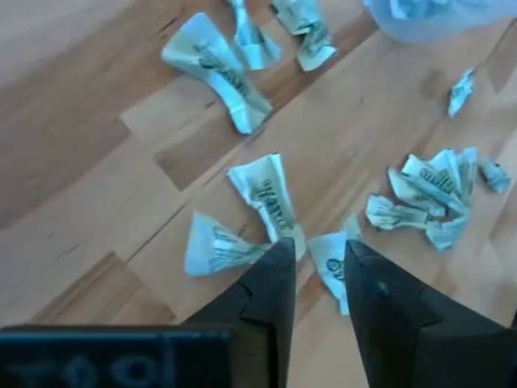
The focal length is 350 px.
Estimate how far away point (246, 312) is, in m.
0.063
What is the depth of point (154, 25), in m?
0.166
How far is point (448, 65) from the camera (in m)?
0.317
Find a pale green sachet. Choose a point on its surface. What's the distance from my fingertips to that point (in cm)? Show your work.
Where the fingertips would meet: at (324, 259), depth ≈ 11.0 cm
Pale green sachet: at (197, 52), depth ≈ 17.0 cm
Forward = object depth − fingertip depth = 17.0 − 11.0 = 6.0 cm
Right of the fingertips ≈ -5.7 cm
Down from the fingertips ≈ -9.0 cm
Straight-line distance = √(forward² + right² + down²) = √(6.0² + (-5.7)² + (-9.0)²) = 12.2 cm
